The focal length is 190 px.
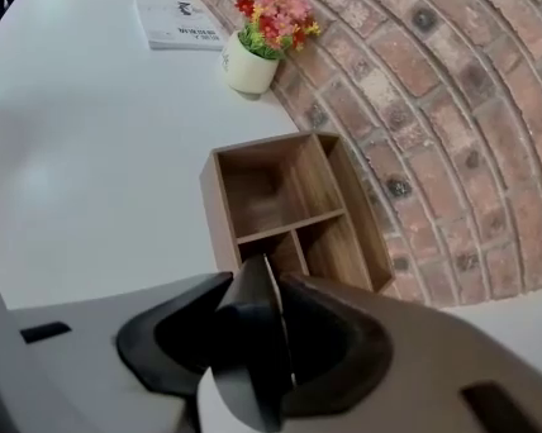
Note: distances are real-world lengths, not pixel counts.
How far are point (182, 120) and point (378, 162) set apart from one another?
0.33m

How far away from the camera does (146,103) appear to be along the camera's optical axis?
0.724ft

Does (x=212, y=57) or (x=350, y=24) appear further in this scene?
(x=212, y=57)

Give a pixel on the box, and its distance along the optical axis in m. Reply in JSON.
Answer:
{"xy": [281, 199], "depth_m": 0.268}

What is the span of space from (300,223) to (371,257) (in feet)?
0.36

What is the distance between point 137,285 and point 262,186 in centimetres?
20.3

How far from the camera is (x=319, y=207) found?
217mm

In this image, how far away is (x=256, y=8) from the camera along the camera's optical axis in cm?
16.2

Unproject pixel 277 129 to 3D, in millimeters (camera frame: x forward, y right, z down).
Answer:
(344, 16, -168)

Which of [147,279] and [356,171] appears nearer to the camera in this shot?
[147,279]

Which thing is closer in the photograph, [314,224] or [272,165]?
[314,224]

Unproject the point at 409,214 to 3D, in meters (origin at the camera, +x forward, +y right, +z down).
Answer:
(0.294, 0.237, 0.004)

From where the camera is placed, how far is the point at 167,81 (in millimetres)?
246

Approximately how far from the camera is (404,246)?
32.4 centimetres

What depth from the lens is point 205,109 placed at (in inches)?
10.69

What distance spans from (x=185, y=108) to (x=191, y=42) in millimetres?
199

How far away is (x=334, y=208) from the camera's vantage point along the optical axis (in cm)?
20.1

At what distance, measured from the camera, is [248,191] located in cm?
26.2
